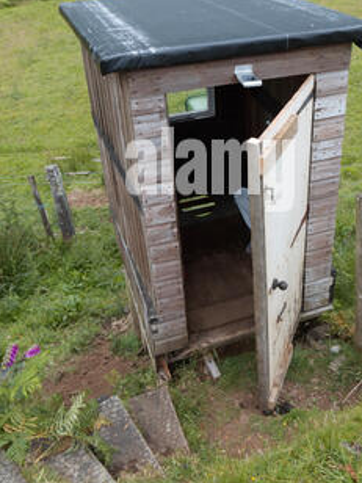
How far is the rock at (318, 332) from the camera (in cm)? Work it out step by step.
Edge pixels: (307, 333), (330, 333)
Real size ≈ 26.0 cm
Apparent size = 330 - 307 = 23 px
Focal length ≈ 510 px
Depth = focal length · real size / apparent size = 510 · 26.0 / 23 = 576.5 cm
